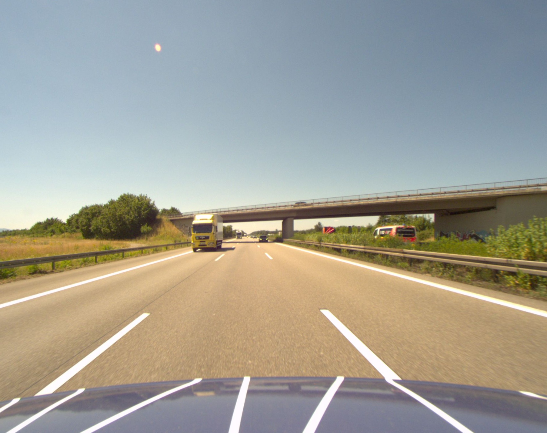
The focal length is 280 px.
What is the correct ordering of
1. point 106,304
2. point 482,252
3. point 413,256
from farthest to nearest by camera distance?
point 413,256, point 482,252, point 106,304

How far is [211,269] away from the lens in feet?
43.2

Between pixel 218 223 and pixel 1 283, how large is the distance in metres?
20.4

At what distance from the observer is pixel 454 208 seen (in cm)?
3739

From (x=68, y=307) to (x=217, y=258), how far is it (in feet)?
42.6

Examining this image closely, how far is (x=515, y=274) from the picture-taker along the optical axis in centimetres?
727

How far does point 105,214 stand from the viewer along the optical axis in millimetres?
61724

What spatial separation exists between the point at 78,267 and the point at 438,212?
45.8 m

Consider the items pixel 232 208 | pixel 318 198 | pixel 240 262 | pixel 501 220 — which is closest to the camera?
pixel 240 262

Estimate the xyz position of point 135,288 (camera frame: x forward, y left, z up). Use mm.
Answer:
(8451, 4556, -2347)

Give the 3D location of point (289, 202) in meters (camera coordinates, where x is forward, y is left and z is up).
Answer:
(49.88, -2.47, 2.29)

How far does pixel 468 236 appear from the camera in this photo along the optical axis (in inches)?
1528

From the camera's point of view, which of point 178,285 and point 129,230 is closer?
point 178,285

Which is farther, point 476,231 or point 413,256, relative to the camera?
point 476,231

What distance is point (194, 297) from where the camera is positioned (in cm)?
715

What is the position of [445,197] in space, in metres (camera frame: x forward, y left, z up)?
(36.32, -20.71, 2.13)

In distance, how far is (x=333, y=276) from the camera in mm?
10468

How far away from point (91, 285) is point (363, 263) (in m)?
12.7

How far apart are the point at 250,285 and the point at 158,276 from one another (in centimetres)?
468

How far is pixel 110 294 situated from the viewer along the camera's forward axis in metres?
7.57

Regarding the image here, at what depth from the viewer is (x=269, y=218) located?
55375 mm

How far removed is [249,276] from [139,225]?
62.9 m

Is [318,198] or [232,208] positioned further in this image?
[232,208]
